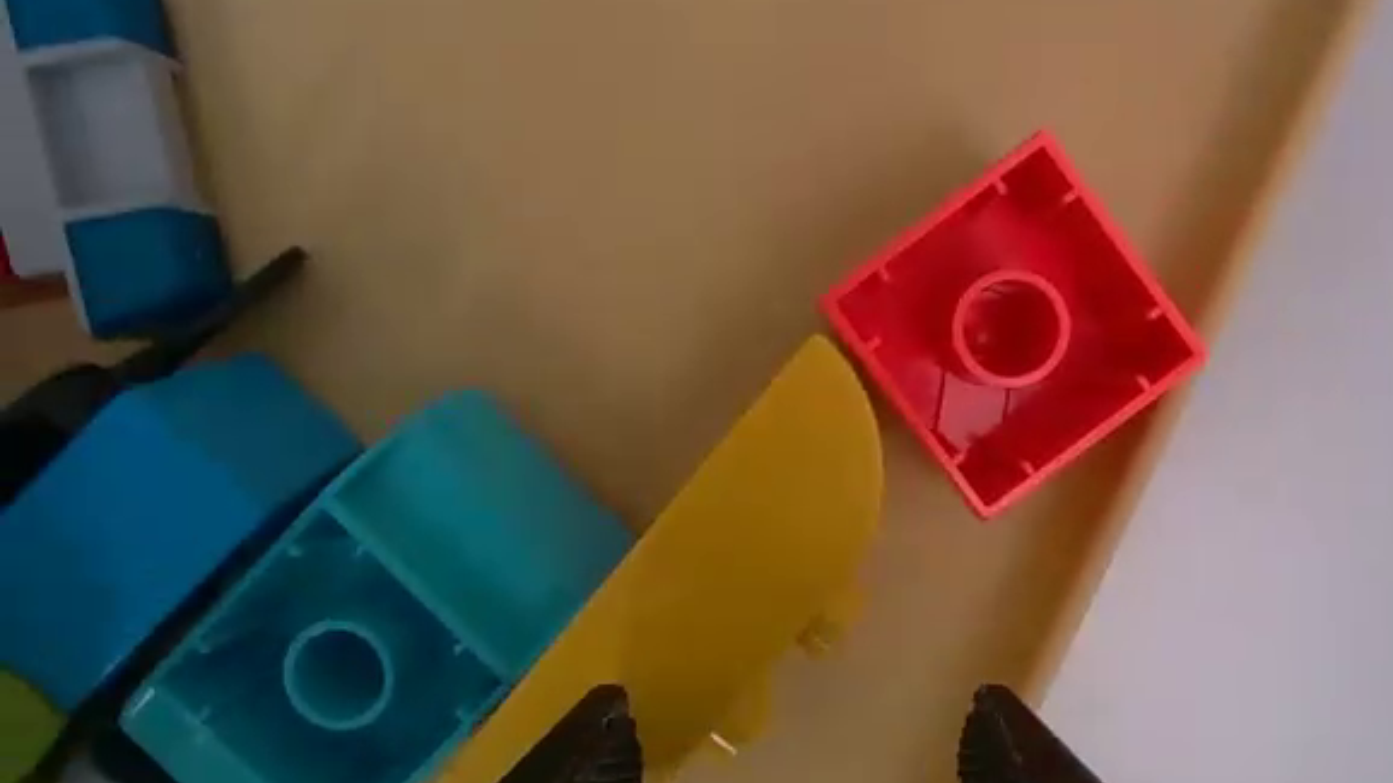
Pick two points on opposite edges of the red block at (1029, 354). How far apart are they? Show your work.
Real span ≈ 3.2 cm
Edge pixels: (928, 217), (1094, 442)
Apparent span = √((1094 − 928)² + (442 − 217)²) = 280 px
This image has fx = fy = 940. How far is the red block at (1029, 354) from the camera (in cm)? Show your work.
Depth = focal length × real span ÷ apparent span = 940 × 3.2 ÷ 280 = 10.7 cm
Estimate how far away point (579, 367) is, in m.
0.13
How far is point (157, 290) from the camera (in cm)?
11.8
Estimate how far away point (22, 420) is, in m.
0.10
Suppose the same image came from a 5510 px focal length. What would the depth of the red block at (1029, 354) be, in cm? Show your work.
Depth = focal length × real span ÷ apparent span = 5510 × 3.2 ÷ 280 = 63.0 cm
